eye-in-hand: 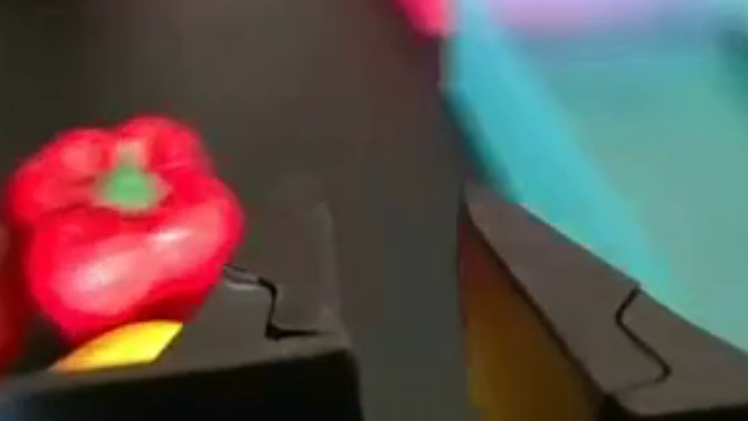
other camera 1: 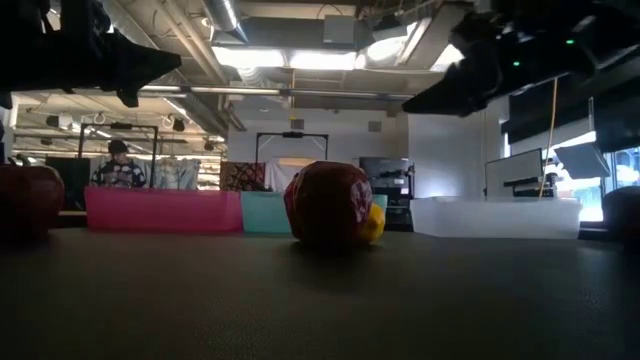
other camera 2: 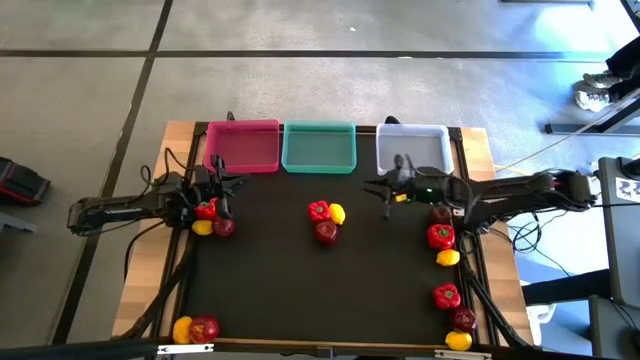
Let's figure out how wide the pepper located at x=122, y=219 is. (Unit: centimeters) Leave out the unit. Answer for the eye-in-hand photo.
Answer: 6.5
